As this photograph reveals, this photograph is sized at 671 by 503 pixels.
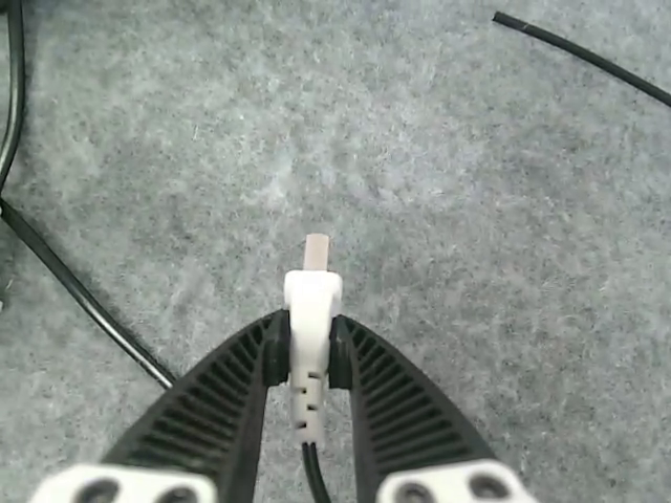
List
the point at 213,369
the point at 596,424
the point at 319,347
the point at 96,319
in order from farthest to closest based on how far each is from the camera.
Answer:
the point at 596,424 > the point at 96,319 > the point at 319,347 > the point at 213,369

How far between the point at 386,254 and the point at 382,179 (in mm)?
32

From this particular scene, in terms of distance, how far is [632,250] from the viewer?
209 millimetres

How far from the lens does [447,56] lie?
8.32 inches

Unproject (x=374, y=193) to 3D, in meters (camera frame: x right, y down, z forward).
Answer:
(0.012, -0.025, 0.198)

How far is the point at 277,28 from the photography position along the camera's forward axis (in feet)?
0.67

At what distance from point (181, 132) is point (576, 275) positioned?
17.6 centimetres

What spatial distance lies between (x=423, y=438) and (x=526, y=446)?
0.13 meters

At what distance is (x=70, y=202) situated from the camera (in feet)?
0.60

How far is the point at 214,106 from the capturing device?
0.19 metres

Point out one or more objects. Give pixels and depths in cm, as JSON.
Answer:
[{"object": "white two-prong plug", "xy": [312, 304], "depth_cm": 13.2}]

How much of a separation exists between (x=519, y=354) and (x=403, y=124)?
109 millimetres

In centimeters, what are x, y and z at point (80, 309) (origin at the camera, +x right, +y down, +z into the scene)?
(-10.0, 2.2, 17.8)

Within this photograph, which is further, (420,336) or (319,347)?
(420,336)

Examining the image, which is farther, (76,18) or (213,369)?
(76,18)

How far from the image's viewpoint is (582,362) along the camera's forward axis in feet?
0.65

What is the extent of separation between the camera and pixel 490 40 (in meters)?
0.21

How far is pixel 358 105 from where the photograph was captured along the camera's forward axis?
20.3 centimetres
